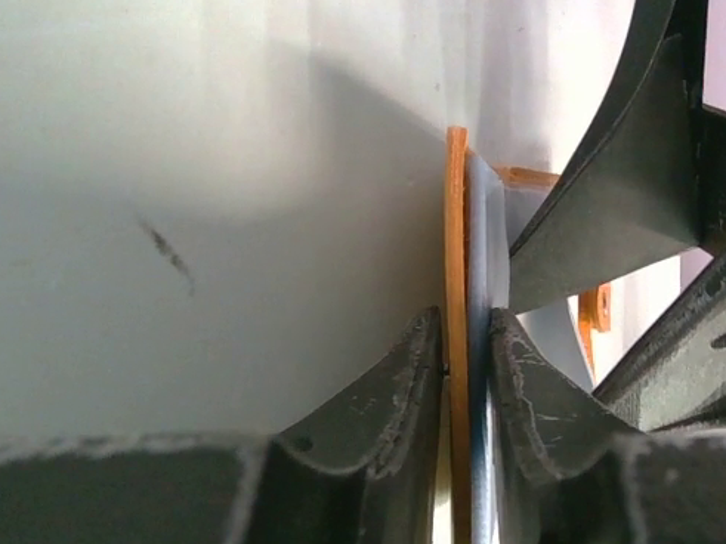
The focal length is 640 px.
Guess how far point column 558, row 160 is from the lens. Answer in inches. 10.3in.
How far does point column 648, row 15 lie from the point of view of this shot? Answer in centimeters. 17.4cm.
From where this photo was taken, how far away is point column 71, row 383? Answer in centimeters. 9.3cm.
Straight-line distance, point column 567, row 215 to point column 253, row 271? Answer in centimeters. 10.3cm.
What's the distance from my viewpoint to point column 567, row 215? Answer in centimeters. 18.3cm.
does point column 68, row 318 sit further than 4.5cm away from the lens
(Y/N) Y.
